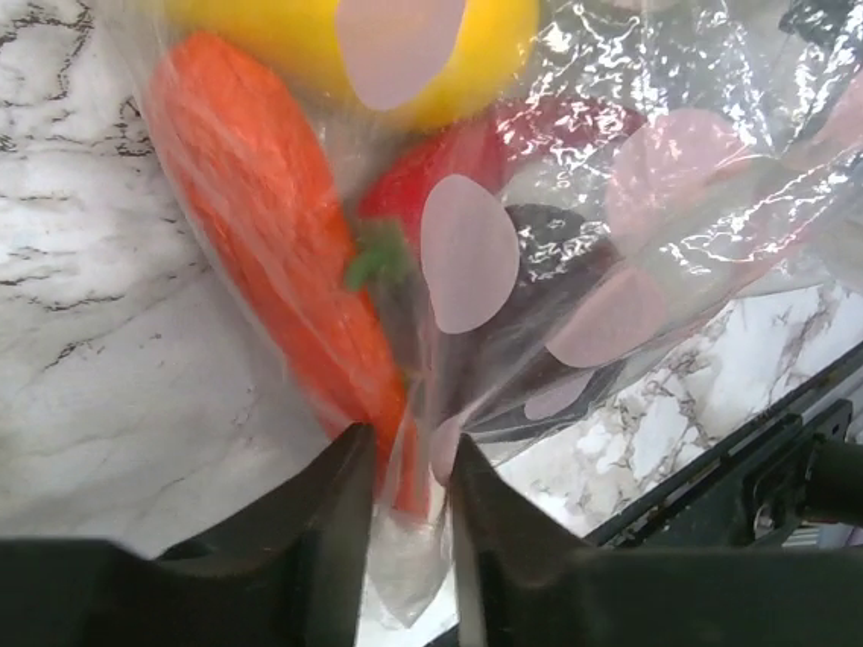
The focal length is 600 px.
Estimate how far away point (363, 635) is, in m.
0.218
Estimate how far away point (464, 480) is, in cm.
10.7
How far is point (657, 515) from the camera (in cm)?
34.5
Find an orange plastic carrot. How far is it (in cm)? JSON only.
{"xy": [240, 152], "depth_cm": 11.8}
